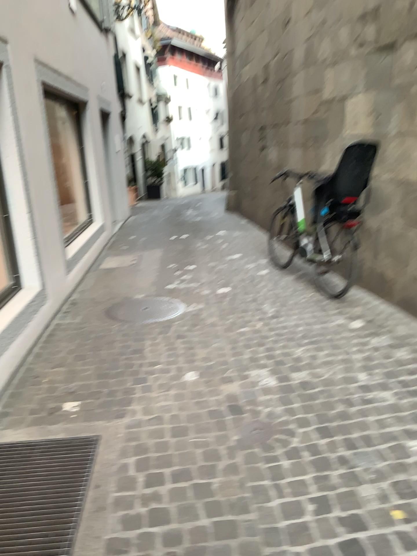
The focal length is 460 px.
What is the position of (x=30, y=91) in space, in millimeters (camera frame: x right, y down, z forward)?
(-1456, -1506, 3766)

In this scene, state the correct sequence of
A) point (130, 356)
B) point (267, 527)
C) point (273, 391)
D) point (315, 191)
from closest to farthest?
1. point (267, 527)
2. point (273, 391)
3. point (130, 356)
4. point (315, 191)

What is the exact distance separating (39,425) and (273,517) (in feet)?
4.54

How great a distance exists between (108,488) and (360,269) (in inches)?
111

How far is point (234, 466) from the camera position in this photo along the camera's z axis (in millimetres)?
2129

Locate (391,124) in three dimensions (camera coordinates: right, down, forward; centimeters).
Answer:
(143, -120, 364)

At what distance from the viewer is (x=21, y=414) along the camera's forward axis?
264 centimetres

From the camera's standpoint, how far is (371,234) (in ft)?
12.8

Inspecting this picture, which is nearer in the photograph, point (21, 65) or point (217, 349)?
point (217, 349)

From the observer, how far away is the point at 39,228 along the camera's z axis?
151 inches

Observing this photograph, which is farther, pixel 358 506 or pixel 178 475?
pixel 178 475

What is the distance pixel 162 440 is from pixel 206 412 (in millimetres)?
317

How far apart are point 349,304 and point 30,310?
2551 mm

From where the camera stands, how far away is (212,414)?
8.34ft

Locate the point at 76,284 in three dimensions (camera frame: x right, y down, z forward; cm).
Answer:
(-138, 8, 477)

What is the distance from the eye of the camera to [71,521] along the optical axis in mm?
1897

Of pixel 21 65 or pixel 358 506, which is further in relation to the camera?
pixel 21 65

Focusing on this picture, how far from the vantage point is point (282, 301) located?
411 centimetres

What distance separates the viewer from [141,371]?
307 centimetres

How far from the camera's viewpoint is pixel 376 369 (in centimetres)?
283

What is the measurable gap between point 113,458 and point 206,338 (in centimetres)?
139

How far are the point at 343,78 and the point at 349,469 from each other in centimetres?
369

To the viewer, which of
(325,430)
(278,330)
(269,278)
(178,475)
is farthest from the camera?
(269,278)
